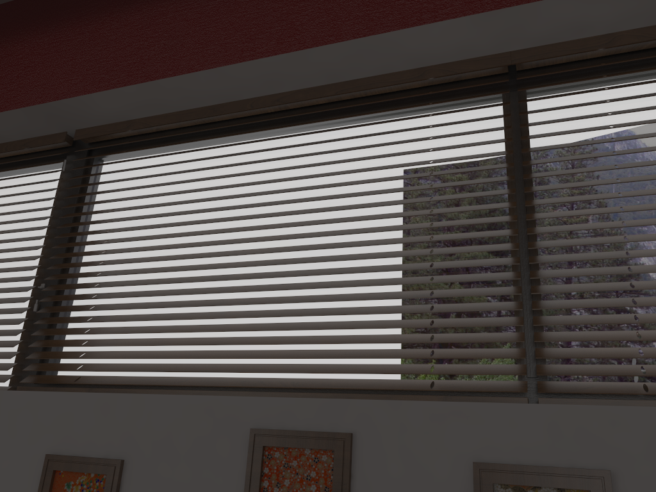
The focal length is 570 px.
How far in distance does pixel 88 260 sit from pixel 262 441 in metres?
1.07

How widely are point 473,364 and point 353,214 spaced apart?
1.70 ft

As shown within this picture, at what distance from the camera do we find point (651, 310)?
3.98 ft

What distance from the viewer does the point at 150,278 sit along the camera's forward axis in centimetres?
172

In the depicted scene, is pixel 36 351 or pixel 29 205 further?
pixel 29 205

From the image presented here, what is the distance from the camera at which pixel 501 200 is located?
141 cm

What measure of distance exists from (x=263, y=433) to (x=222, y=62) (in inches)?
40.5

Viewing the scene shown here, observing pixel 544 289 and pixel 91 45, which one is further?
pixel 91 45

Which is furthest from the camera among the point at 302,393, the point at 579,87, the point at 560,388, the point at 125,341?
the point at 125,341

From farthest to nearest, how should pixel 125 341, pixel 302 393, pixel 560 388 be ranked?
pixel 125 341 → pixel 302 393 → pixel 560 388

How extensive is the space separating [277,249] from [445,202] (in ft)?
1.51

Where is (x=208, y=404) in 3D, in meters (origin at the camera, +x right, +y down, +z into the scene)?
(-0.24, 0.31, 1.13)

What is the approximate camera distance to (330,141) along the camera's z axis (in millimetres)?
1570

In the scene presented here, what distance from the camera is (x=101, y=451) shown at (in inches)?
46.4

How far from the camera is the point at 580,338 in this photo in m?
1.18

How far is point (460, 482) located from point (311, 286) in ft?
2.14

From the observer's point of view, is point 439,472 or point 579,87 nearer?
point 439,472

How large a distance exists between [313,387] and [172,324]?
1.70 feet

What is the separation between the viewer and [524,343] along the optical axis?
1.27m

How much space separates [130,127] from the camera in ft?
6.11

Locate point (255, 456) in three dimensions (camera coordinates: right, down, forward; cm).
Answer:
(-13, 39, 105)

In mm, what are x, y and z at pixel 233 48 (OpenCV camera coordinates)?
(-265, -554, 1593)

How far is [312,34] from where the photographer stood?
1.51 metres
